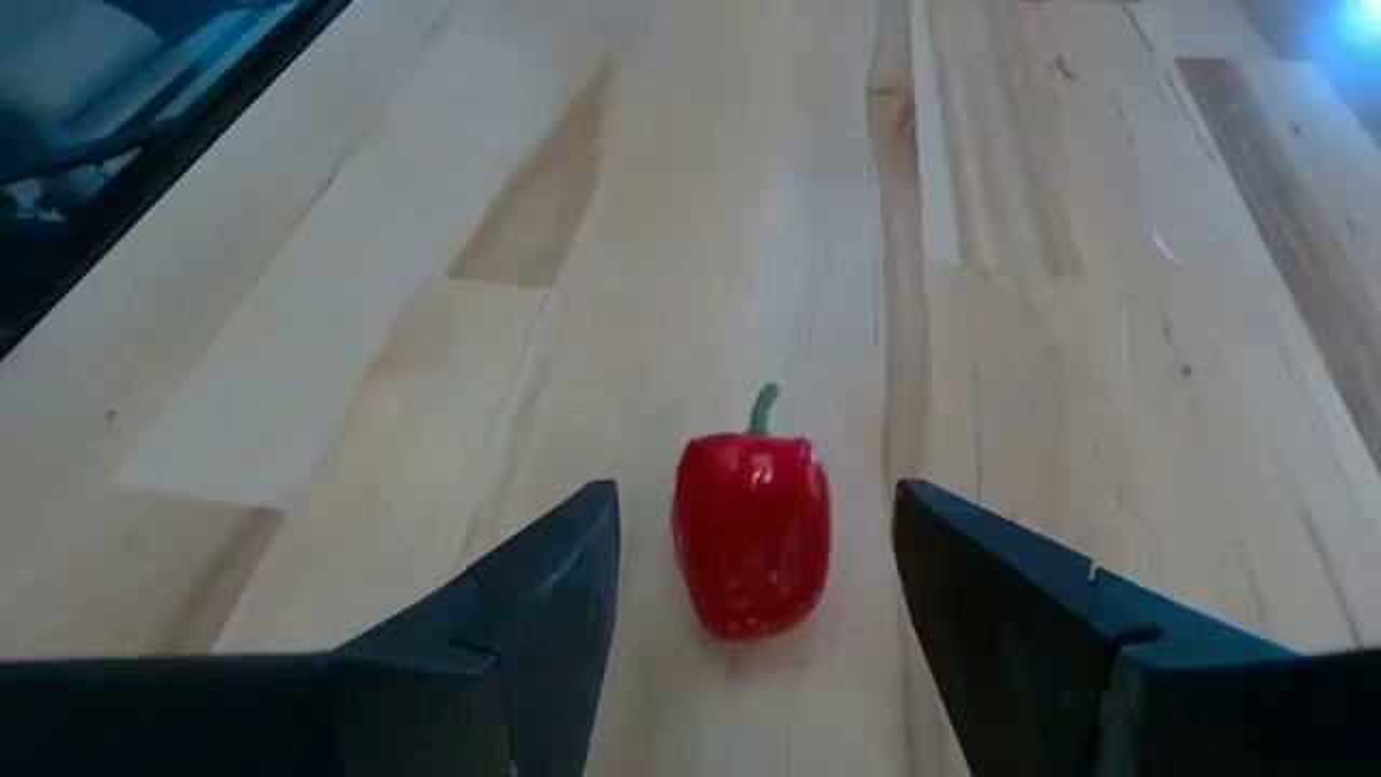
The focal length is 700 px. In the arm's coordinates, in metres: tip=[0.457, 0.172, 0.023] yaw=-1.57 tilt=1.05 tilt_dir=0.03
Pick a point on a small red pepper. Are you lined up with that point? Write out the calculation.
Small red pepper: pixel (754, 532)
Spot straight below the gripper: (769, 539)
Offset right in the picture ≈ -0.002 m
Offset up in the picture ≈ 0.001 m
Picture right, in the arm's axes = (cos(yaw), sin(yaw)) = (cos(-1.57), sin(-1.57)) = (0.001, -1.000)
Picture up, in the arm's axes = (-sin(yaw), cos(yaw)) = (1.000, 0.001)
Move = offset right × picture right + offset up × picture up = -0.002 × (0.001, -1.000) + 0.001 × (1.000, 0.001) = (0.001, 0.002) m
Target = tip + move = (0.457, 0.172) + (0.001, 0.002) = (0.458, 0.174) m
Distance to move = √(0.001² + 0.002²) = 0.002 m
Lined up (within 0.02 m)? 0.002 < 0.02, so yes
